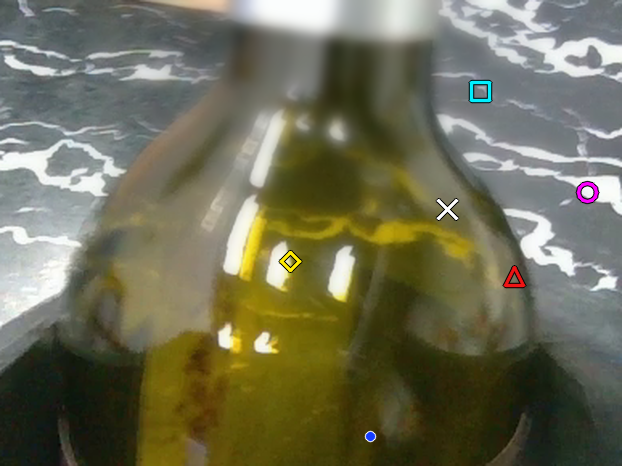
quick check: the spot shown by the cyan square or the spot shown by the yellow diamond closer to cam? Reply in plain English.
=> Comparing the spot shown by the cyan square with the spot shown by the yellow diamond, the nearer to the camera is the spot shown by the yellow diamond.
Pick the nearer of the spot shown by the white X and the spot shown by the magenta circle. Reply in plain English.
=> In the depth comparison of the spot shown by the white X and the spot shown by the magenta circle, the closer one is the spot shown by the white X.
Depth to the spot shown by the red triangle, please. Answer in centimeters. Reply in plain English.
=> The spot shown by the red triangle is at a depth of 9.9cm.
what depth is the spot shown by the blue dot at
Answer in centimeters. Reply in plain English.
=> From where the picture was taken, the spot shown by the blue dot is about 8.7cm away.
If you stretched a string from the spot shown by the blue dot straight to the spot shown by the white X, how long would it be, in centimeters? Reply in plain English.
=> Taking depth into account, the spot shown by the blue dot and the spot shown by the white X are 3.0cm apart.
